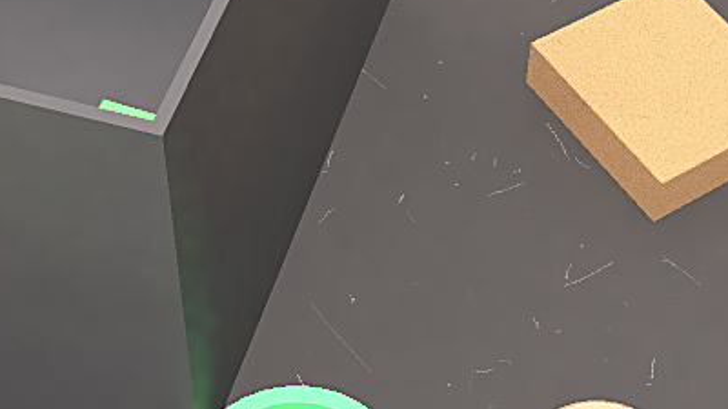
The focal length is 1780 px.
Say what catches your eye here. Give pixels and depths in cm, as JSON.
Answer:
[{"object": "box", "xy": [667, 95], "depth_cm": 86.1}]

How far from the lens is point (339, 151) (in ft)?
2.880

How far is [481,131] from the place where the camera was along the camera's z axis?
0.887 meters

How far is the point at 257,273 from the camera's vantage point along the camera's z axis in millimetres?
789

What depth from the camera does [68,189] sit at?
639 mm

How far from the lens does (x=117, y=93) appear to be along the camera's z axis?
0.895 metres

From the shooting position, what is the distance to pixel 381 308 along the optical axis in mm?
822

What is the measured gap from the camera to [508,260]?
839 mm
